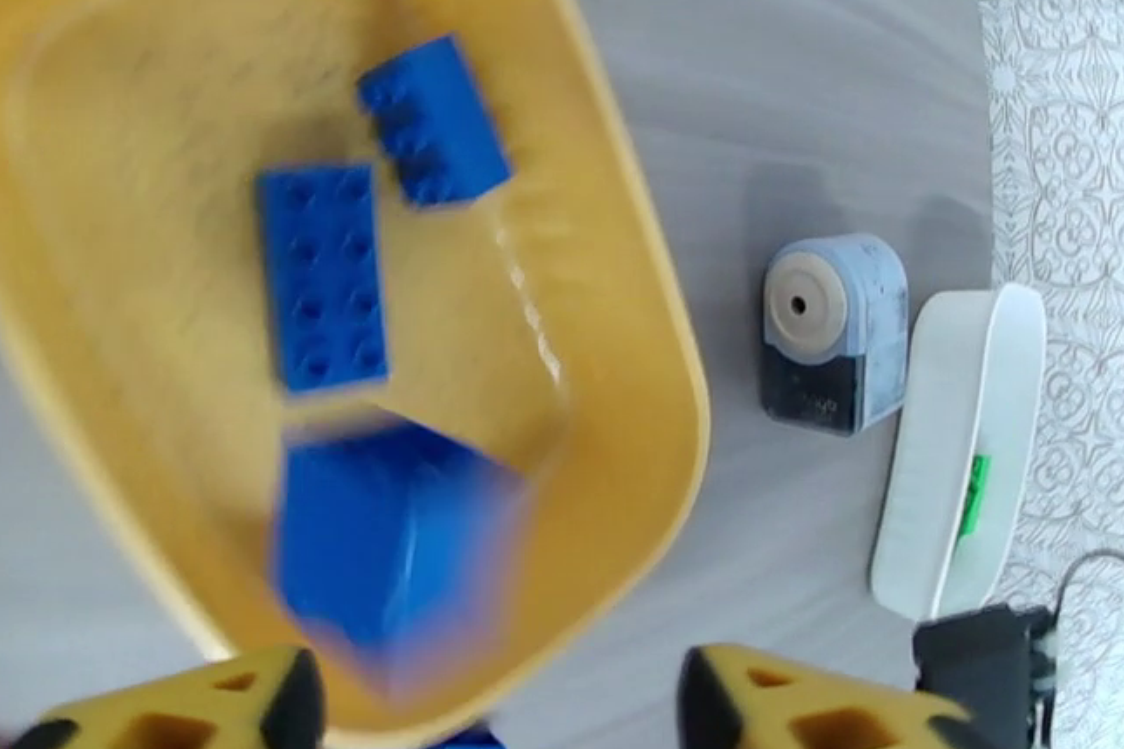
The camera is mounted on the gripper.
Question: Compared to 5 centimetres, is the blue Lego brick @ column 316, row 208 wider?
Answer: no

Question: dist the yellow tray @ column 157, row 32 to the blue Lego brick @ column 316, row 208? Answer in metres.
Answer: It comes to 0.074 metres.

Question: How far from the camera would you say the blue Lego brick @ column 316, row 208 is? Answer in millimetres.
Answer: Estimated at 197 millimetres.

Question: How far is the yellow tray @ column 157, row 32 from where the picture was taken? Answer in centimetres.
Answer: Roughly 18.5 centimetres from the viewpoint.

